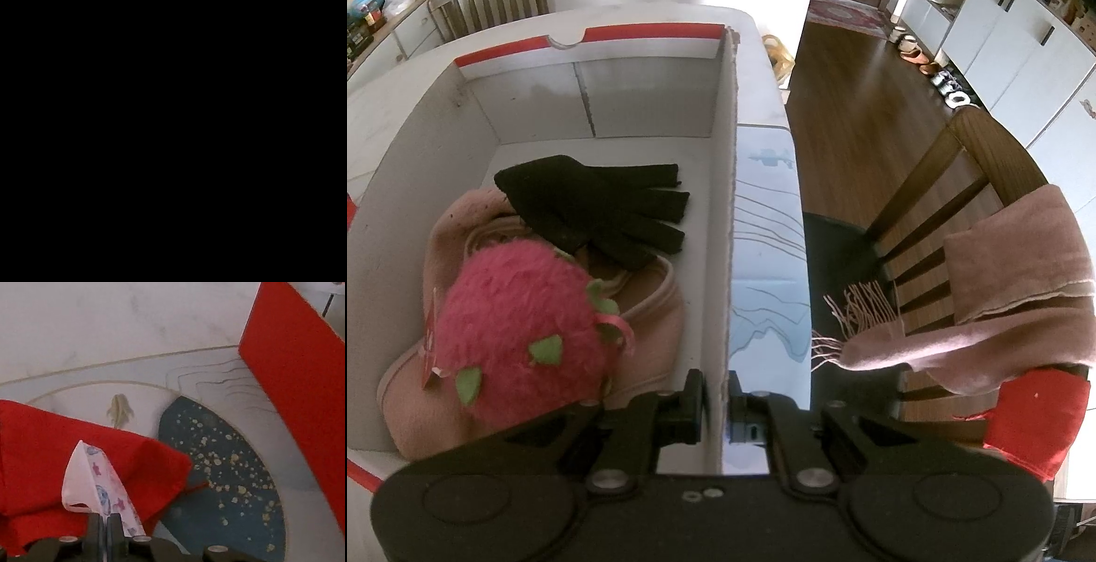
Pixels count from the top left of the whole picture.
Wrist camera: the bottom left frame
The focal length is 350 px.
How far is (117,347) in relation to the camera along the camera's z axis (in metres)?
0.338

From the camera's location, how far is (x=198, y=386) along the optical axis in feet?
1.066

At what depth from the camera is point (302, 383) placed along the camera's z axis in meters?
0.280

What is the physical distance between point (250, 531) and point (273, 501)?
0.034 meters

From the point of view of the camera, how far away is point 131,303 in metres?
0.393

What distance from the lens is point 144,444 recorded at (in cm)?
24.1

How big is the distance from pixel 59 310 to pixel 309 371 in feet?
0.876

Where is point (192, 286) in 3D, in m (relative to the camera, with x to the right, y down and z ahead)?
(0.032, -0.180, 0.444)

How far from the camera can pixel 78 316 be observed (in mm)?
362

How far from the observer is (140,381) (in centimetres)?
31.4

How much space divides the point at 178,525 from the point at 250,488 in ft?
0.223

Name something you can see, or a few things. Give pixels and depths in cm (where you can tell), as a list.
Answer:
- crumpled red cloth (14, 482): 19.6 cm
- star-printed face mask (95, 475)
- table (14, 315): 34.6 cm

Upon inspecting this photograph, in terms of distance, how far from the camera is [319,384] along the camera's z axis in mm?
259

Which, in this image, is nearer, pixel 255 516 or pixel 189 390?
pixel 255 516

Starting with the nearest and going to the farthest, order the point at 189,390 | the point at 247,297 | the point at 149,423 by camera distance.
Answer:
the point at 149,423, the point at 189,390, the point at 247,297

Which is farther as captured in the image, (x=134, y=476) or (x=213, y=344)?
(x=213, y=344)

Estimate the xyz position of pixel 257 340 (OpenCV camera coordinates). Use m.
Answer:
(0.085, -0.078, 0.327)

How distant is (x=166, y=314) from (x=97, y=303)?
0.081 m
